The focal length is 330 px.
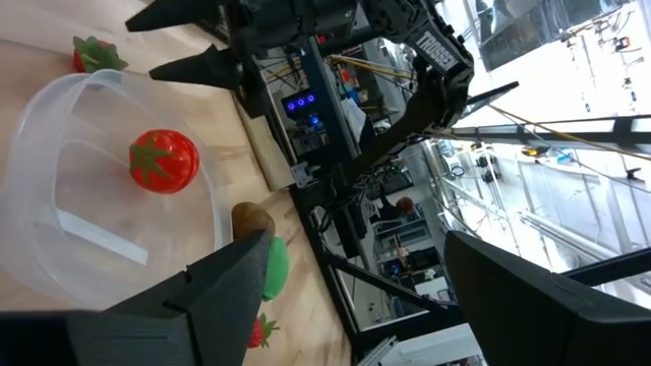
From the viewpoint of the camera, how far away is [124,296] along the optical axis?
0.22 metres

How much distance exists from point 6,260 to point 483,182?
4498mm

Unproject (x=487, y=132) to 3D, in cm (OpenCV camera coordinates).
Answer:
(189.0, -61.2, 389.8)

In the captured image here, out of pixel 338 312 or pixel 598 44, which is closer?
pixel 338 312

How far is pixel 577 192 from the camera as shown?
3.32m

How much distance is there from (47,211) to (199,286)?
0.15m

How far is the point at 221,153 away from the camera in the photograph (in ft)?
1.48

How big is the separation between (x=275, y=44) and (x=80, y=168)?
0.19 metres

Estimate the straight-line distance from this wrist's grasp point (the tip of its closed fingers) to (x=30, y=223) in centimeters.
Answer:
16.1

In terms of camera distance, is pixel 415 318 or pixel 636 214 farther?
pixel 636 214

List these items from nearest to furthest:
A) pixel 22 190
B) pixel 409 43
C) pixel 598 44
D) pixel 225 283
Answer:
pixel 225 283
pixel 22 190
pixel 409 43
pixel 598 44

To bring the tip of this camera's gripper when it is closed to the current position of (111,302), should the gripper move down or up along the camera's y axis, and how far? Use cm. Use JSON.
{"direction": "down", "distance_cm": 5.8}

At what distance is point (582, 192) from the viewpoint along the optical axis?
326.7 cm

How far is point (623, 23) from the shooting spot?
249.4cm

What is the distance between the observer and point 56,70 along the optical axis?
241mm

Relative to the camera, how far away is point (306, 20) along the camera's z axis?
309mm

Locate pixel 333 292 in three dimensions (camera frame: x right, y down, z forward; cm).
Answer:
(0.9, 22.2, 67.5)

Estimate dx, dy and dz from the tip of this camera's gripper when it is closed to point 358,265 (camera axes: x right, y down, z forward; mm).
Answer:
(54, 157, 603)

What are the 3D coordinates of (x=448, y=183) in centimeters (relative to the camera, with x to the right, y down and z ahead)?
(152.0, -0.8, 419.1)

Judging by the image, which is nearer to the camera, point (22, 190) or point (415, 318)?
point (22, 190)

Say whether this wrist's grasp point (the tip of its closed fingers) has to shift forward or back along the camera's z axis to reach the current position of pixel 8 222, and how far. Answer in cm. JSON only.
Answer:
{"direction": "forward", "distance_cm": 4.8}

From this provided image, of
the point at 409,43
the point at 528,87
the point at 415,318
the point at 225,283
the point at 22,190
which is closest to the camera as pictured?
the point at 225,283

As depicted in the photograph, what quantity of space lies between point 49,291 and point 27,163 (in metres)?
0.07

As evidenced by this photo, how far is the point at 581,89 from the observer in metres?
2.91

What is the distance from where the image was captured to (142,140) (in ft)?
0.82

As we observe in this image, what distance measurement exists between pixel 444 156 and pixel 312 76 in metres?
3.71

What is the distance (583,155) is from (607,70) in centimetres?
82.7
